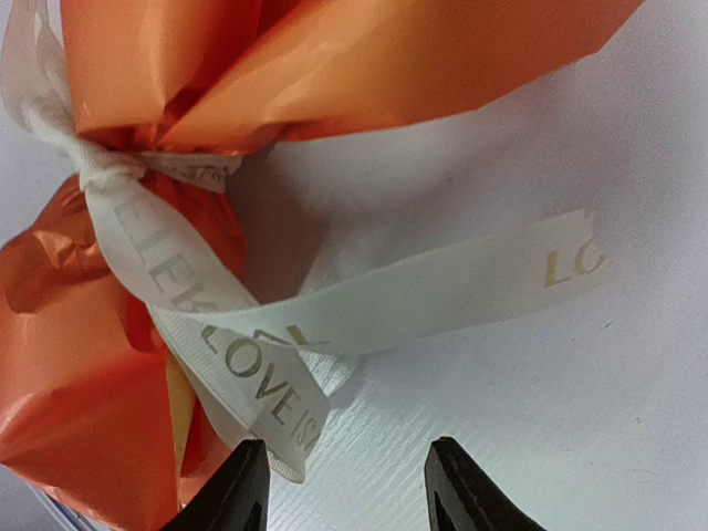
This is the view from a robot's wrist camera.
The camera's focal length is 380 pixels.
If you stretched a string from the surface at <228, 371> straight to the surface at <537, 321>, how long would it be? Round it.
10 centimetres
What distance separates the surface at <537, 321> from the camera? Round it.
12 centimetres
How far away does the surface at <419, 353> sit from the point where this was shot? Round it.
13 centimetres
